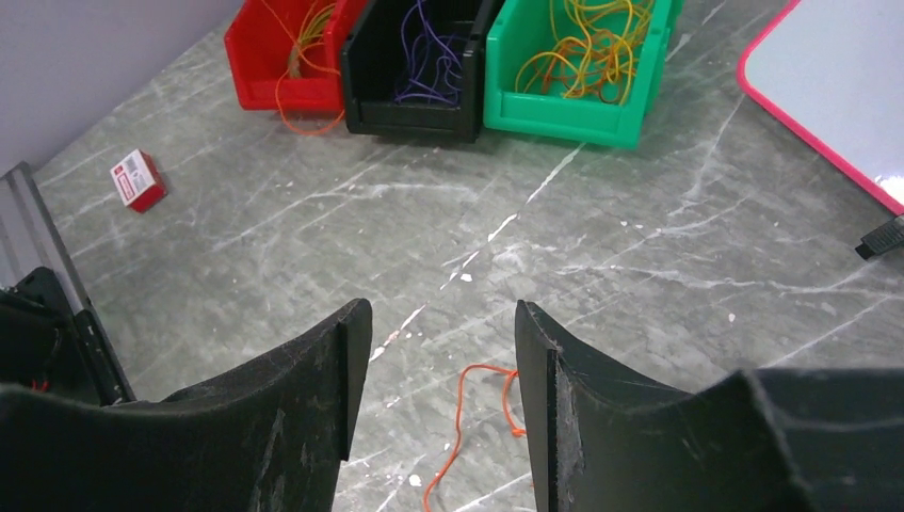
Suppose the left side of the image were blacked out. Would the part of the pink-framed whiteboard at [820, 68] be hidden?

No.

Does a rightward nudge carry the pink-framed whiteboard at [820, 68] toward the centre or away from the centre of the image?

Away from the centre.

